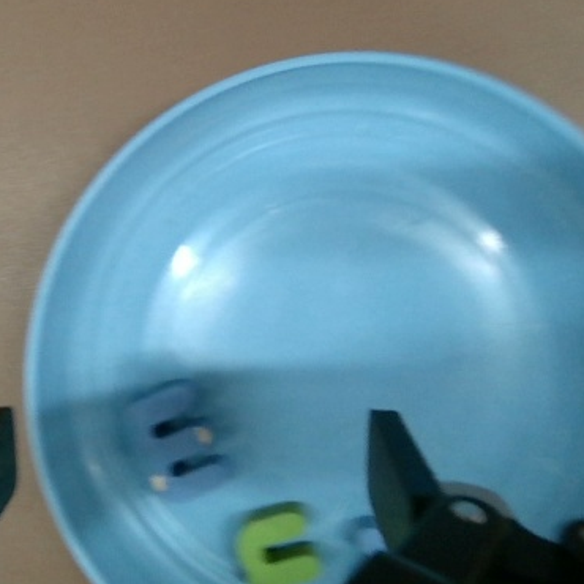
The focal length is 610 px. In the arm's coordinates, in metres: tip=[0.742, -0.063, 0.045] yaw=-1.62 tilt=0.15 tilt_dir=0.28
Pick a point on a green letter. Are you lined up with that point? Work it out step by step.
Green letter: pixel (275, 543)
Where the gripper would land: (205, 405)
Offset right in the picture ≈ 0.022 m
Offset up in the picture ≈ -0.043 m
Picture right, in the arm's axes = (cos(yaw), sin(yaw)) = (cos(-1.62), sin(-1.62)) = (-0.049, -0.999)
Picture up, in the arm's axes = (-sin(yaw), cos(yaw)) = (0.999, -0.049)
Move = offset right × picture right + offset up × picture up = 0.022 × (-0.049, -0.999) + (-0.043) × (0.999, -0.049) = (-0.044, -0.020) m
New position = tip + move = (0.742, -0.063) + (-0.044, -0.020) = (0.698, -0.083) m
Length of the move = √((-0.044)² + (-0.020)²) = 0.048 m
Lined up (within 0.02 m)? 0.048 ≥ 0.02, so no
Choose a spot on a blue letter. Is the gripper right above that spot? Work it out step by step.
Blue letter: pixel (179, 434)
Where the gripper would land: (205, 405)
Offset right in the picture ≈ -0.008 m
Offset up in the picture ≈ -0.007 m
Picture right, in the arm's axes = (cos(yaw), sin(yaw)) = (cos(-1.62), sin(-1.62)) = (-0.049, -0.999)
Picture up, in the arm's axes = (-sin(yaw), cos(yaw)) = (0.999, -0.049)
Move = offset right × picture right + offset up × picture up = -0.008 × (-0.049, -0.999) + (-0.007) × (0.999, -0.049) = (-0.007, 0.008) m
New position = tip + move = (0.742, -0.063) + (-0.007, 0.008) = (0.735, -0.055) m
Length of the move = √((-0.007)² + 0.008²) = 0.011 m
Lined up (within 0.02 m)? 0.011 < 0.02, so yes
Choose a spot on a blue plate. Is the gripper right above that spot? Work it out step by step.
Blue plate: pixel (382, 303)
Where the gripper would land: (205, 405)
Offset right in the picture ≈ 0.059 m
Offset up in the picture ≈ 0.034 m
Picture right, in the arm's axes = (cos(yaw), sin(yaw)) = (cos(-1.62), sin(-1.62)) = (-0.049, -0.999)
Picture up, in the arm's axes = (-sin(yaw), cos(yaw)) = (0.999, -0.049)
Move = offset right × picture right + offset up × picture up = 0.059 × (-0.049, -0.999) + 0.034 × (0.999, -0.049) = (0.031, -0.061) m
New position = tip + move = (0.742, -0.063) + (0.031, -0.061) = (0.773, -0.124) m
Length of the move = √(0.031² + (-0.061)²) = 0.068 m
Lined up (within 0.02 m)? 0.068 ≥ 0.02, so no
